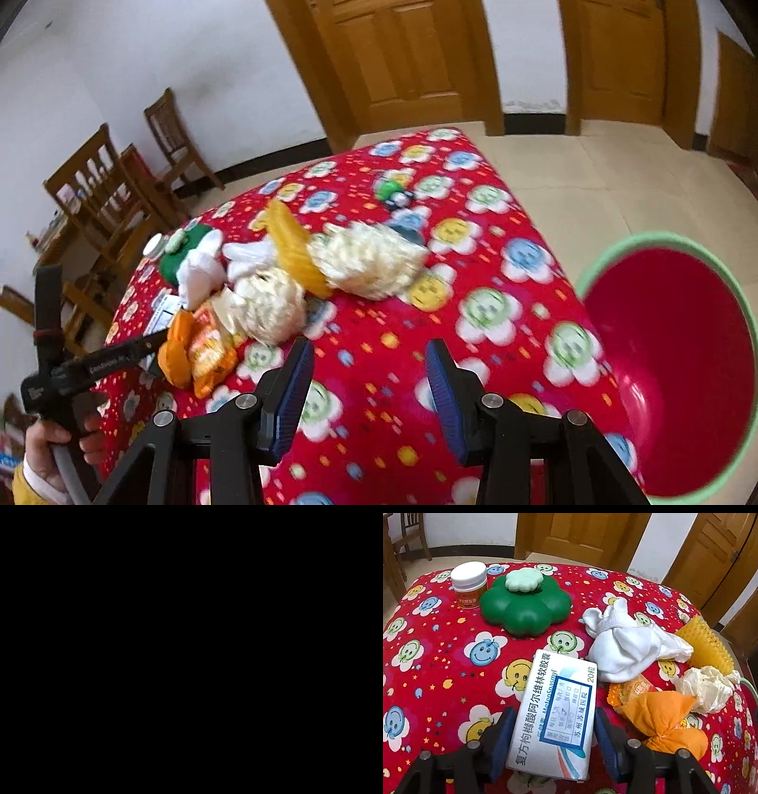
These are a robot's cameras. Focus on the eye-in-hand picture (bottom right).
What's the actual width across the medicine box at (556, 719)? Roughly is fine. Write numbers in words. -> five centimetres
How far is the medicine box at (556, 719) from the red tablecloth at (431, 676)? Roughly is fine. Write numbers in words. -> eleven centimetres
